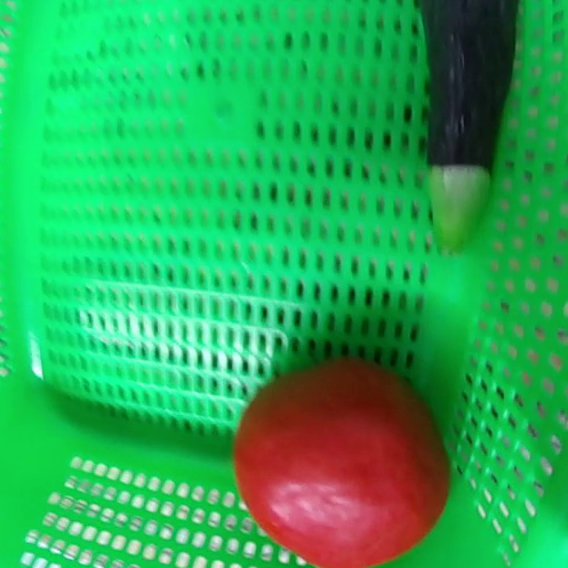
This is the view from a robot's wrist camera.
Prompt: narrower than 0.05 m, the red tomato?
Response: No

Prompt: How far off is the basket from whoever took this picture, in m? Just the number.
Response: 0.183

